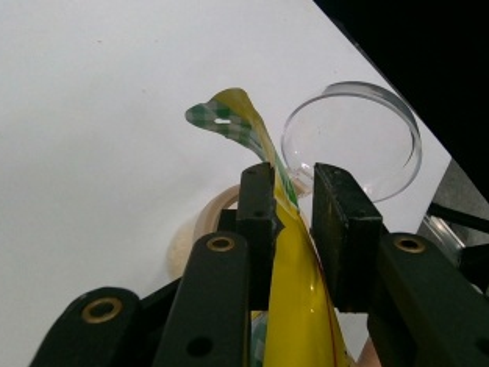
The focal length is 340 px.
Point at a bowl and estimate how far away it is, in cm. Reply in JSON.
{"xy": [353, 141], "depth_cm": 19.7}
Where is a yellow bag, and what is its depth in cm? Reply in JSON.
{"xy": [296, 311], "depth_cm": 7.7}
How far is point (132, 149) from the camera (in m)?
0.286
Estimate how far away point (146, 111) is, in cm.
30.2
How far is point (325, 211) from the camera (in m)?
0.091
